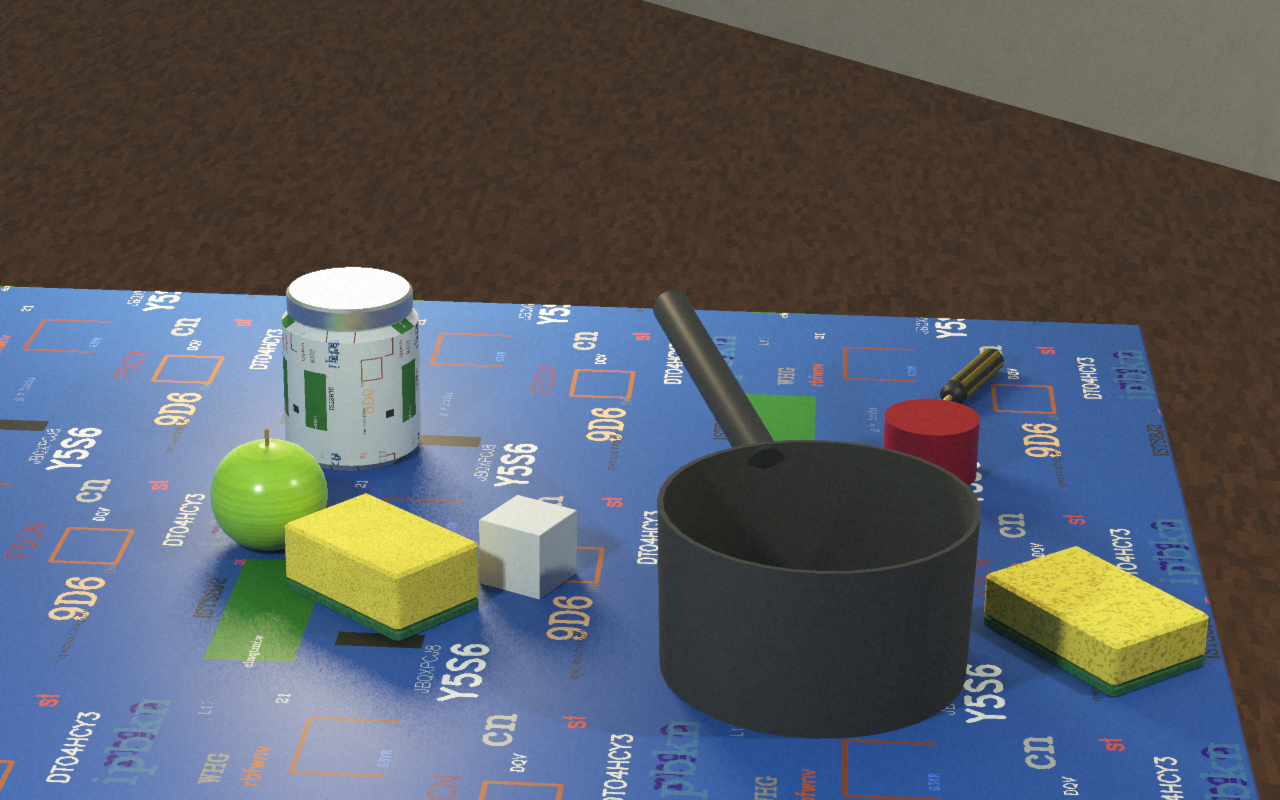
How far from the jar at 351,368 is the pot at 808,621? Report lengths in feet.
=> 1.4
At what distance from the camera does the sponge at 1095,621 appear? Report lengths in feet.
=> 5.3
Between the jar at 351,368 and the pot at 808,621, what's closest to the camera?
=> pot
